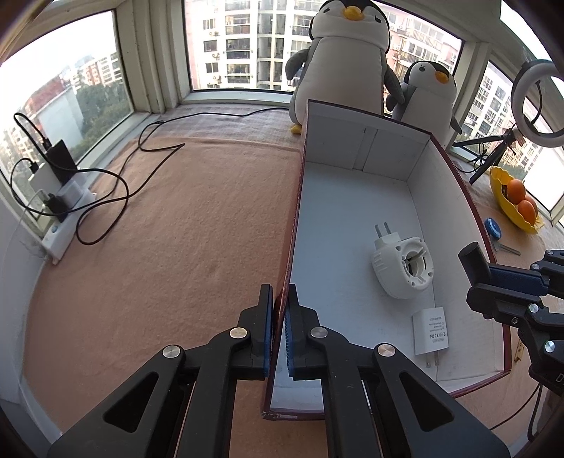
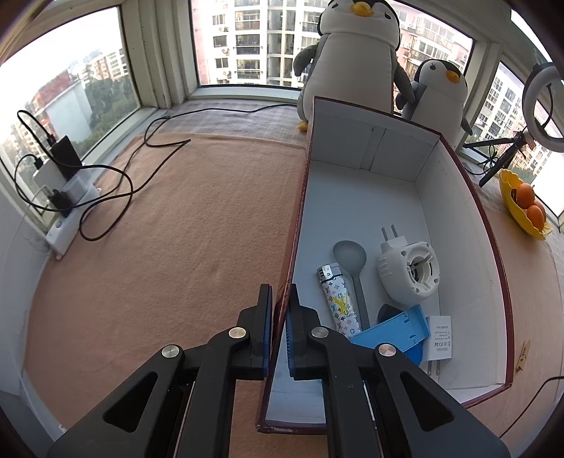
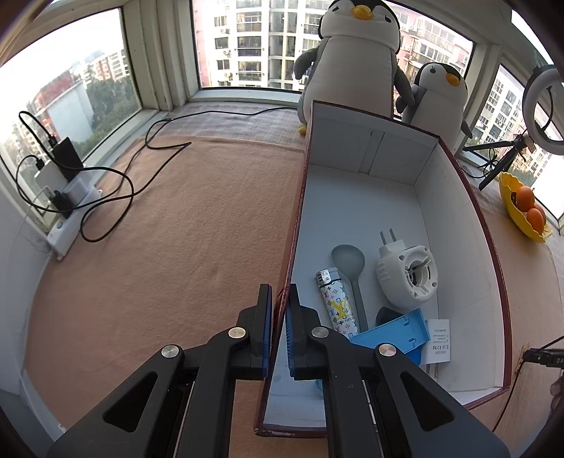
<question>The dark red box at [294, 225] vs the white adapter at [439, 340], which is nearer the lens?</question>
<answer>the dark red box</answer>
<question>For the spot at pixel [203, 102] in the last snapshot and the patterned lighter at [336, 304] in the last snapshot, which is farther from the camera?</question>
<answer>the spot at pixel [203, 102] in the last snapshot</answer>
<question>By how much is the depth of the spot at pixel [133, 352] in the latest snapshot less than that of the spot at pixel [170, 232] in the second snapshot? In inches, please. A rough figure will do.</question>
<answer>3 inches</answer>
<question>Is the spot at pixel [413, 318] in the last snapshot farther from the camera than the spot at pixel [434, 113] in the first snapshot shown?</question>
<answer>no</answer>
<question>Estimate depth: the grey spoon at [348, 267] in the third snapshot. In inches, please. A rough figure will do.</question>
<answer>9 inches</answer>
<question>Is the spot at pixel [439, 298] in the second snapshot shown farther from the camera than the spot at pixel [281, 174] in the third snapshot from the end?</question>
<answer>no</answer>
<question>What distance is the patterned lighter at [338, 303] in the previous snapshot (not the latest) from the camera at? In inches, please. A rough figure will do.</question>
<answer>7 inches</answer>
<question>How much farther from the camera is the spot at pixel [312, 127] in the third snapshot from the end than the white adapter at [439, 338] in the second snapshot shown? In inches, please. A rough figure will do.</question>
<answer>5 inches</answer>
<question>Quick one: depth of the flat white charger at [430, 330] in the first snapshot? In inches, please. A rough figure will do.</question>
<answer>6 inches</answer>
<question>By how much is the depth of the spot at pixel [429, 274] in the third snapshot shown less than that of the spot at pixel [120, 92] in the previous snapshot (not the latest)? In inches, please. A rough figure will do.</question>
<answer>5 inches</answer>
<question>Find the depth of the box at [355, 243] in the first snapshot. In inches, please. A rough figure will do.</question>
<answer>9 inches</answer>
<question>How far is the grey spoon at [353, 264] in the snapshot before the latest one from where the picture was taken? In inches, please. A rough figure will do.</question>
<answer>8 inches</answer>
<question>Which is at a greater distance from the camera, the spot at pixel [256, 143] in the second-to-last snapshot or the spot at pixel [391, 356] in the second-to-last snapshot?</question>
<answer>the spot at pixel [256, 143] in the second-to-last snapshot</answer>
